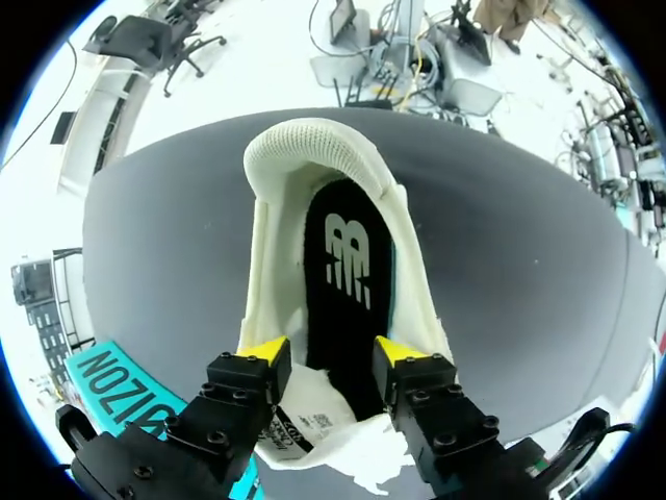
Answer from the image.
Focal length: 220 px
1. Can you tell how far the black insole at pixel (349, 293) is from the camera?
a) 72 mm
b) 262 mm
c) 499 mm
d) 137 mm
d)
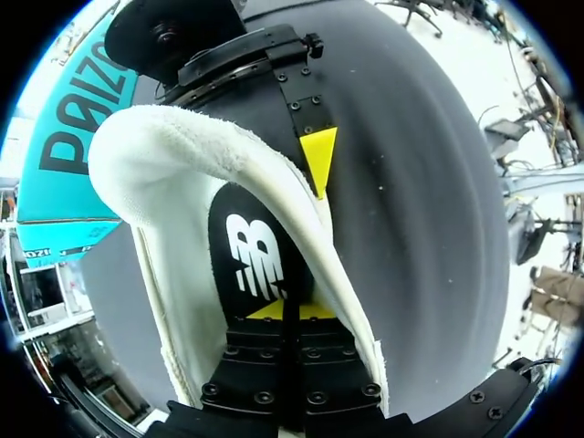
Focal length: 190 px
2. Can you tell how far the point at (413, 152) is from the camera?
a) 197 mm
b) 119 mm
b)
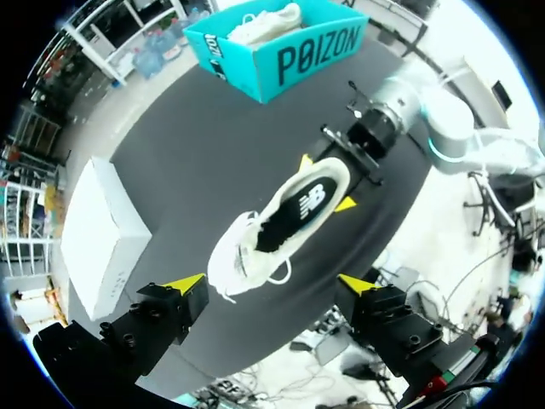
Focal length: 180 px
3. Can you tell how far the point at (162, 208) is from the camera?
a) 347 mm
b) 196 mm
a)
